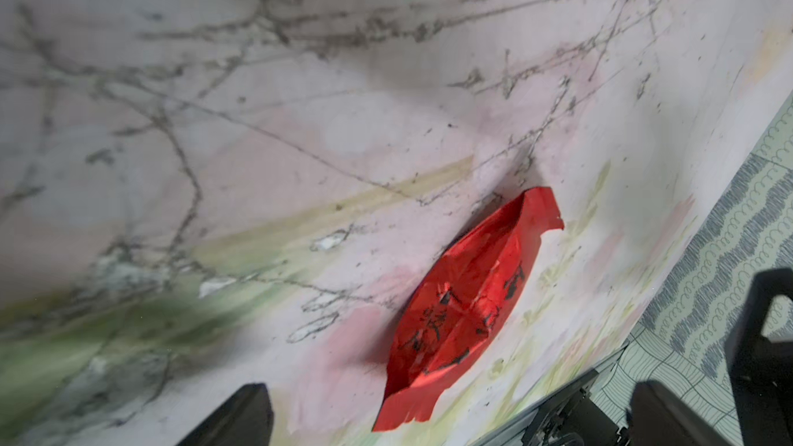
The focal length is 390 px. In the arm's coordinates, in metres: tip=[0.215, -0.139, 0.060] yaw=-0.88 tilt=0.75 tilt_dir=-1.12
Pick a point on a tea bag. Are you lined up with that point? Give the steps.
Tea bag: pixel (467, 308)
Where the gripper would land if it went straight down: (355, 291)
Gap right in the image ~ 0.032 m
Gap up in the image ~ -0.018 m
Image right, in the arm's axes = (cos(yaw), sin(yaw)) = (cos(-0.88), sin(-0.88)) = (0.637, -0.771)
Image up, in the arm's axes = (-sin(yaw), cos(yaw)) = (0.771, 0.637)
Move = gap right * image right + gap up * image up = 0.032 * (0.637, -0.771) + (-0.018) * (0.771, 0.637) = (0.007, -0.036) m
Goal = tip + move = (0.215, -0.139) + (0.007, -0.036) = (0.222, -0.175) m
Distance to move = sqrt(0.007**2 + (-0.036)**2) = 0.037 m
Lined up (within 0.02 m)? 0.037 >= 0.02, so no
